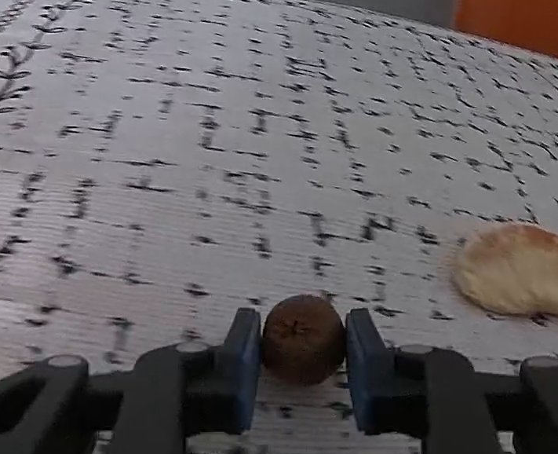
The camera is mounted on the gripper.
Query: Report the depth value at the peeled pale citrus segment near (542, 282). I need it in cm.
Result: 21.0 cm.
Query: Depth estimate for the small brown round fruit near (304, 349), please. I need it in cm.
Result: 13.3 cm.
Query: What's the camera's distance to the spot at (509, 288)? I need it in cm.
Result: 20.9 cm.
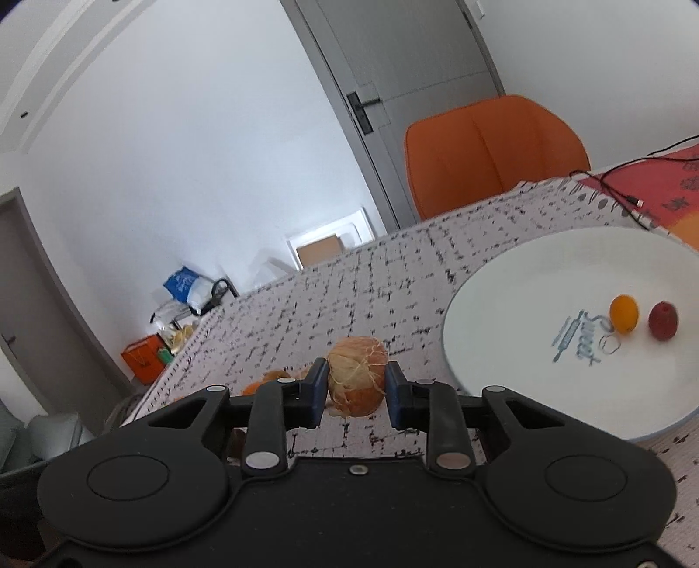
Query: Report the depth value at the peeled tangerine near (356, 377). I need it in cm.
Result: 12.4 cm.
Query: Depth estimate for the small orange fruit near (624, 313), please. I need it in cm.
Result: 16.0 cm.
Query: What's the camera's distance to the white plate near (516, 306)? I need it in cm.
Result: 23.0 cm.
